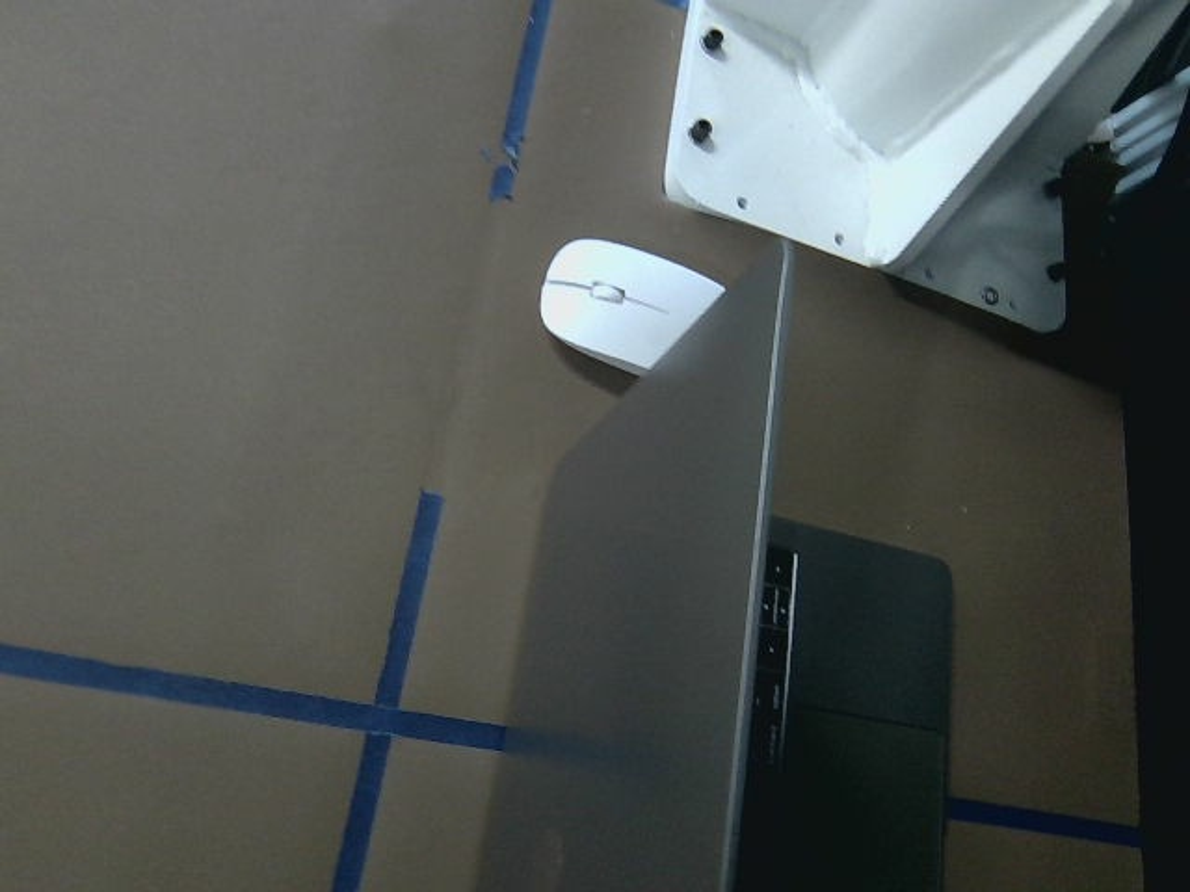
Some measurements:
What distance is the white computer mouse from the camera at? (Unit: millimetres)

393

